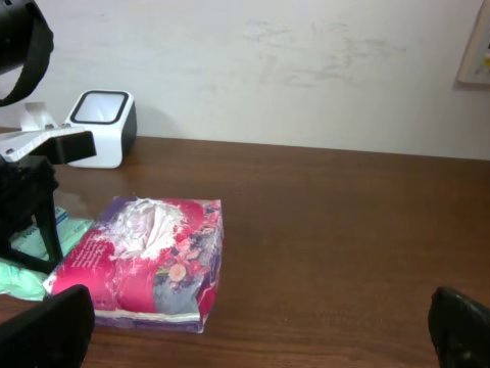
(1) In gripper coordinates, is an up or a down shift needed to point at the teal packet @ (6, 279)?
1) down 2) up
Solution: 1
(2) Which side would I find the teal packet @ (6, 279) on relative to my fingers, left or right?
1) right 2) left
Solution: 2
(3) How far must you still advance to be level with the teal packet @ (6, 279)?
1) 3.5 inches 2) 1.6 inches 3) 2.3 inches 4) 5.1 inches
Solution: 4
